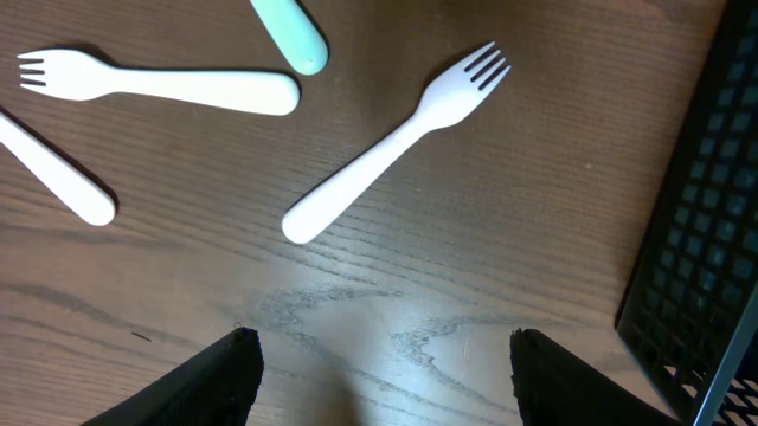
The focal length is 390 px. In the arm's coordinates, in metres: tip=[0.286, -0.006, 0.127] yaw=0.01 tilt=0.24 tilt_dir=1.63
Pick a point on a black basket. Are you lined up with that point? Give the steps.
Black basket: pixel (688, 314)
Going straight down, the gripper lands at: (383, 220)
Gap right in the picture ≈ 0.148 m
Gap up in the picture ≈ -0.031 m
Picture right, in the arm's axes = (cos(yaw), sin(yaw)) = (cos(0.01), sin(0.01)) = (1.000, 0.010)
Picture up, in the arm's axes = (-sin(yaw), cos(yaw)) = (-0.010, 1.000)
Move = gap right × picture right + gap up × picture up = 0.148 × (1.000, 0.010) + (-0.031) × (-0.010, 1.000) = (0.148, -0.030) m
Goal = tip + move = (0.286, -0.006) + (0.148, -0.030) = (0.434, -0.036) m
Distance to move = √(0.148² + (-0.030)²) = 0.151 m
Lined up (within 0.02 m)? 0.151 ≥ 0.02, so no
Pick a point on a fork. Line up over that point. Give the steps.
Fork: pixel (458, 89)
Going straight down, the gripper lands at: (383, 220)
Gap right in the picture ≈ 0.040 m
Gap up in the picture ≈ 0.075 m
Picture right, in the arm's axes = (cos(yaw), sin(yaw)) = (cos(0.01), sin(0.01)) = (1.000, 0.010)
Picture up, in the arm's axes = (-sin(yaw), cos(yaw)) = (-0.010, 1.000)
Move = gap right × picture right + gap up × picture up = 0.040 × (1.000, 0.010) + 0.075 × (-0.010, 1.000) = (0.039, 0.075) m
Goal = tip + move = (0.286, -0.006) + (0.039, 0.075) = (0.325, 0.069) m
Distance to move = √(0.039² + 0.075²) = 0.085 m
Lined up already (within 0.02 m)? 0.085 ≥ 0.02, so no
